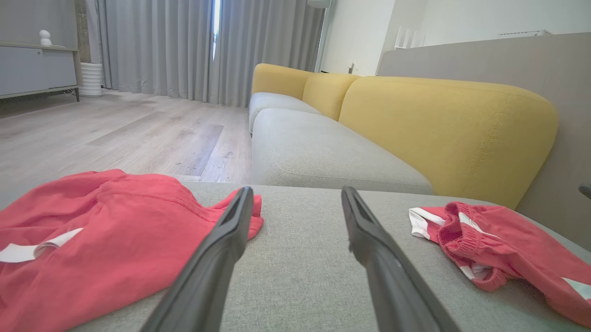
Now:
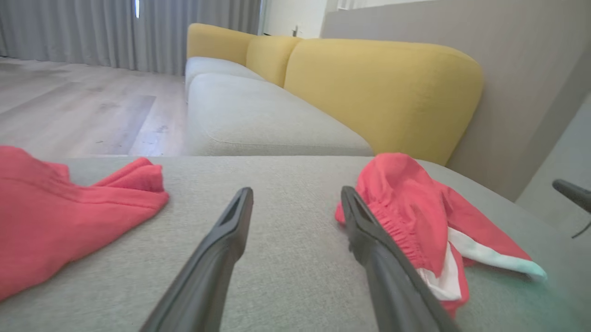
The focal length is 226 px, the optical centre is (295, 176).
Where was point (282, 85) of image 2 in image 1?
[337, 119]
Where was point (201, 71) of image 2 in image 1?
[265, 106]
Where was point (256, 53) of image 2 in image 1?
[313, 88]
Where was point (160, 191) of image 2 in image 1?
[258, 216]
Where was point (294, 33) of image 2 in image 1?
[350, 70]
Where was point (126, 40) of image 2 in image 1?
[202, 78]
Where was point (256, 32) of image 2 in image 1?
[313, 69]
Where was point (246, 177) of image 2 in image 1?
[319, 209]
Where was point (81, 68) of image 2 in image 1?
[165, 100]
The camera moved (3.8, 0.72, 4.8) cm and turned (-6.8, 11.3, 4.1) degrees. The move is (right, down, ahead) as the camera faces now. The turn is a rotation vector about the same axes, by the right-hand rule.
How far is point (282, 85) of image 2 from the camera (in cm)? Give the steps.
In image 1: (337, 119)
Lens distortion: small
Corrected for the turn = (337, 119) rotated by (6.8, -11.3, -4.1) degrees = (287, 89)
Disparity in x = 287 - 282 = 5 px, too small to triangulate
Depth ≈ 161.4 cm
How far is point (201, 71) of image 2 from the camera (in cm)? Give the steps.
In image 1: (265, 106)
Lens distortion: small
Corrected for the turn = (265, 106) rotated by (6.8, -11.3, -4.1) degrees = (209, 75)
Disparity in x = 209 - 201 = 8 px, too small to triangulate
Depth ≈ 147.7 cm
